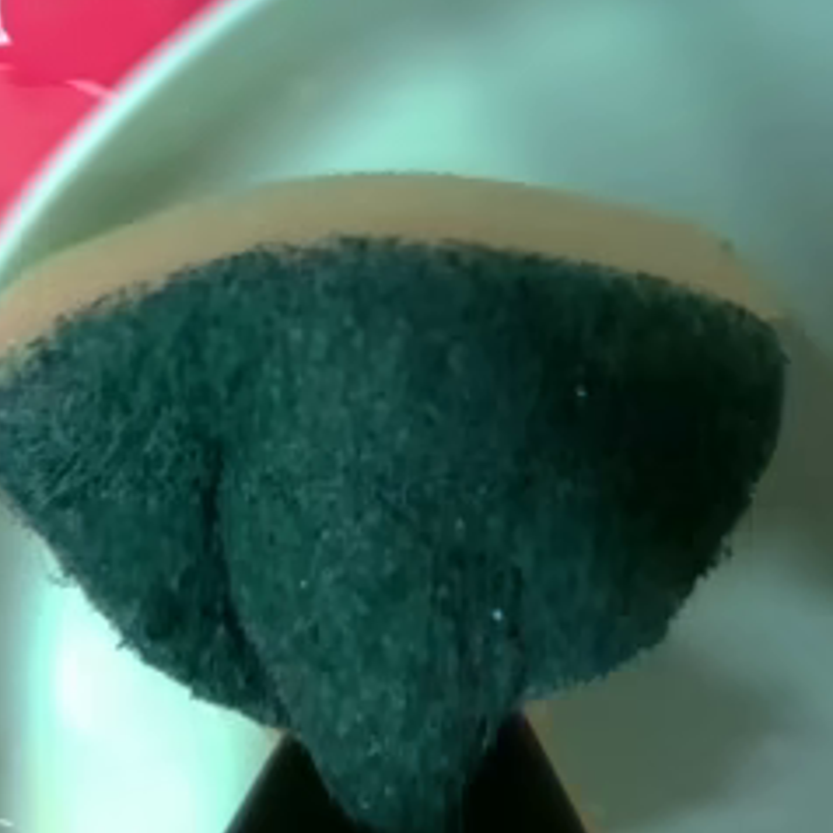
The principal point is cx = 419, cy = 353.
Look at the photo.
in camera coordinates (x forward, y left, z up), what is the position of the dark green sponge? use millimetres.
(72, 2, -7)
